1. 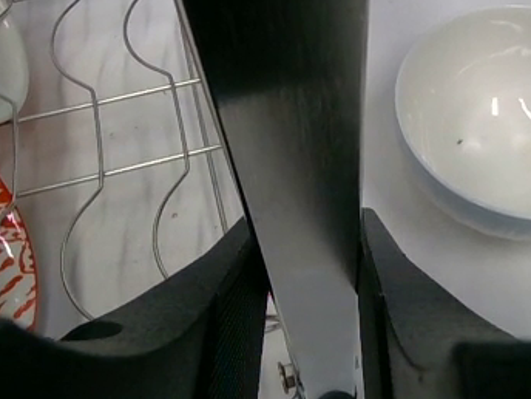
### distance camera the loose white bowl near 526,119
30.7 cm

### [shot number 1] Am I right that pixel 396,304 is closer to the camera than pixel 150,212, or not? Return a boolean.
True

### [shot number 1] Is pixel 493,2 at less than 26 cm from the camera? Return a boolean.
False

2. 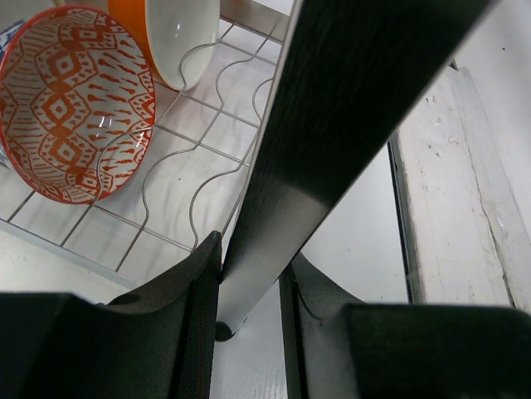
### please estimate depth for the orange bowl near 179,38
29.4 cm

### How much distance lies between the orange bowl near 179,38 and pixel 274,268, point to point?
26.6 cm

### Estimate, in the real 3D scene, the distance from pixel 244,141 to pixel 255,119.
3.3 cm

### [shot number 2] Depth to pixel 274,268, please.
10.6 cm

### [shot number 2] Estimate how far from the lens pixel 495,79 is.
48.0 cm

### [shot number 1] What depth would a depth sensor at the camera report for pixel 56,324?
29.8 cm

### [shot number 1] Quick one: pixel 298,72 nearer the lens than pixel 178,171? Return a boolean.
True

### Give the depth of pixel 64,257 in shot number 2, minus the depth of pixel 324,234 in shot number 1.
13.6 cm

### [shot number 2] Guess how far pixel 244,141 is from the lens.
33.4 cm

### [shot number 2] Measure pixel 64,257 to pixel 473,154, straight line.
44.0 cm

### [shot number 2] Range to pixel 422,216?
32.6 cm

